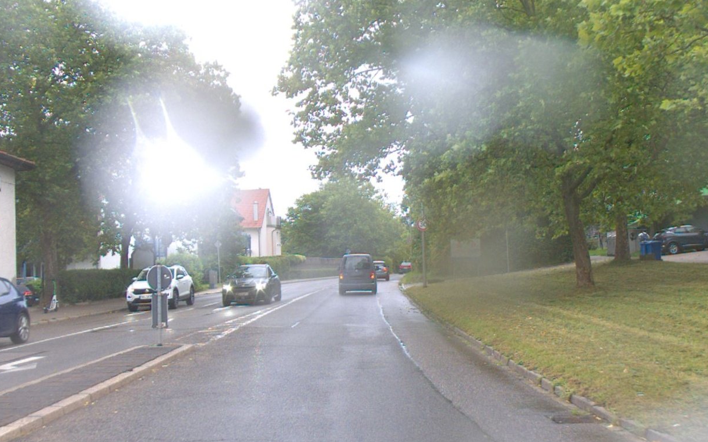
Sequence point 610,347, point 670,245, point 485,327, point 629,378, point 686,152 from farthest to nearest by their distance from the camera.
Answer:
point 670,245, point 686,152, point 485,327, point 610,347, point 629,378

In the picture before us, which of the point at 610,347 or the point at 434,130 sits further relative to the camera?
the point at 434,130

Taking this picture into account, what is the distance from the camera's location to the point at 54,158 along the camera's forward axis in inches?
1458

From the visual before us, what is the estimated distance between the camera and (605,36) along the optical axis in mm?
11417

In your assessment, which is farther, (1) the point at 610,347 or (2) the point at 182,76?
(2) the point at 182,76

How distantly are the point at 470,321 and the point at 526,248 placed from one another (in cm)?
3700

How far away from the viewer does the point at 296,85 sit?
2911cm

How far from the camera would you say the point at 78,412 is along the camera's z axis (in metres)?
9.30

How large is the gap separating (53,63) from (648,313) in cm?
2329

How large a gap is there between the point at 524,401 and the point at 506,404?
13.2 inches

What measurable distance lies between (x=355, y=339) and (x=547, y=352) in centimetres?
584

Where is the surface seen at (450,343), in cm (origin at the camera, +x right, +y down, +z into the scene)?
(184, 222, 1783)

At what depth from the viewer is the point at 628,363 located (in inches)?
471

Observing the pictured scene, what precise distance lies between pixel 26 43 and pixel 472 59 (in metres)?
17.3

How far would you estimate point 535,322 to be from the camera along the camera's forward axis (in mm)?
19249

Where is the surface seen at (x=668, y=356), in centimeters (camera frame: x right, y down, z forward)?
(420, 172, 1248)

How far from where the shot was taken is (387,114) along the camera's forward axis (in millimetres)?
30391

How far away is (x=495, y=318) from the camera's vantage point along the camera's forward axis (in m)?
20.5

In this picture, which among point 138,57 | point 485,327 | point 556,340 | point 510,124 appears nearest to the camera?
point 556,340

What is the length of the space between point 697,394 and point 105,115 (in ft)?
103

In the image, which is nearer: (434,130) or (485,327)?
(485,327)

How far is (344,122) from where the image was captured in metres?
29.0

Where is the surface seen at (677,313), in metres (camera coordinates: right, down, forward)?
(5.99, 1.62, 17.30)
